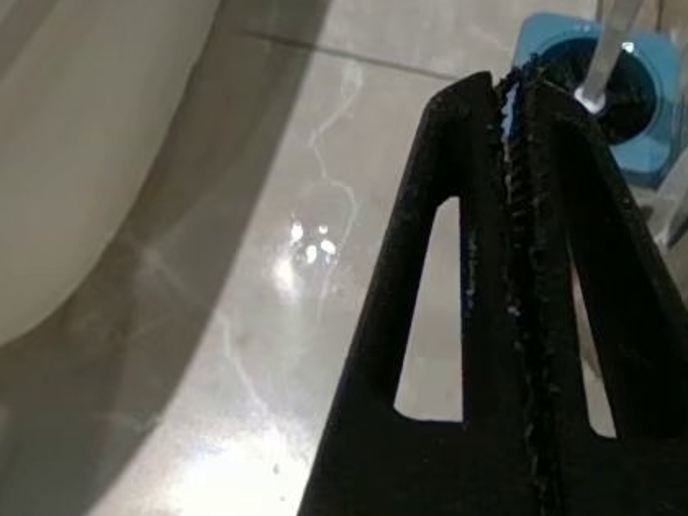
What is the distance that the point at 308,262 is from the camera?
2.495 feet

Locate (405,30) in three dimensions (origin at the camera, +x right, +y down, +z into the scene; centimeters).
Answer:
(4.7, -18.2, 83.0)

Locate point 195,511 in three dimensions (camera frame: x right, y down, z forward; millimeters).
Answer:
(-95, 159, 701)

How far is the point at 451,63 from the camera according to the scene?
0.820 metres

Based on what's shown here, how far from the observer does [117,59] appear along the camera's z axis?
66.6 centimetres

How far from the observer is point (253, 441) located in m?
0.717

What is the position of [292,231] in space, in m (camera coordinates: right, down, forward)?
(-0.038, -0.021, 0.768)

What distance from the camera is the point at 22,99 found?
54.4 cm

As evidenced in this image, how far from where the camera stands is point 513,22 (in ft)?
2.760

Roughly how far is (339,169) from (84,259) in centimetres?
19.2

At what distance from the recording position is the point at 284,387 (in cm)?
73.0

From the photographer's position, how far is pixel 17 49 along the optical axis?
465 millimetres

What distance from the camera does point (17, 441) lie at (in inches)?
28.12
